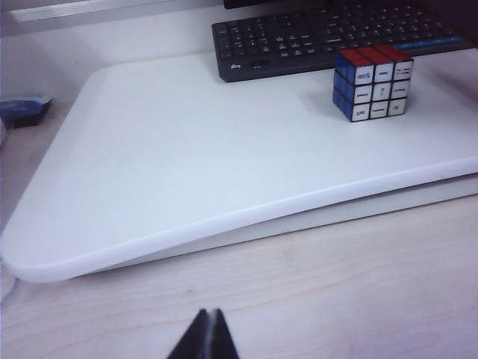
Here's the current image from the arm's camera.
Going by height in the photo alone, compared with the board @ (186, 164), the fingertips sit lower.
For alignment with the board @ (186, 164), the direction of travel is left.
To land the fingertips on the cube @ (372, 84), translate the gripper 13.1 centimetres right, 0.0 centimetres up and 27.4 centimetres forward.
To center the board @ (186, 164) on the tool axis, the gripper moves 4.9 centimetres left and 6.4 centimetres down.
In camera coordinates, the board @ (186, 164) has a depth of 32.3 centimetres.
